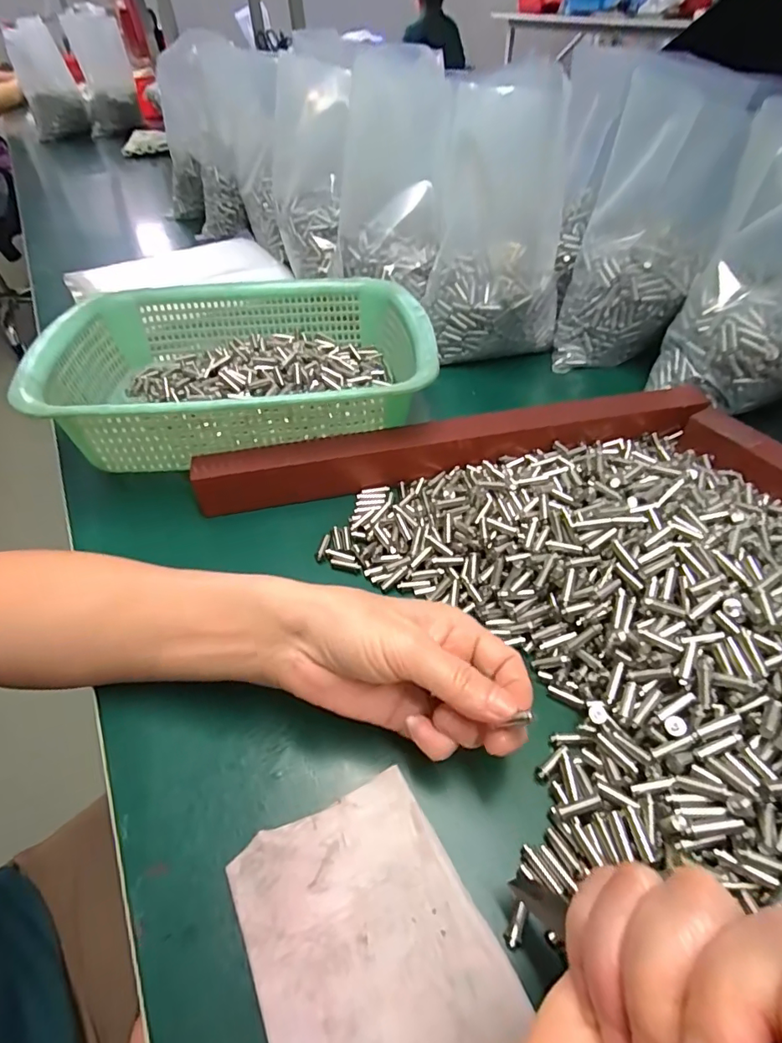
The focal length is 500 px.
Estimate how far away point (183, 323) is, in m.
0.386
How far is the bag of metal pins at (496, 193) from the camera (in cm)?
46.9
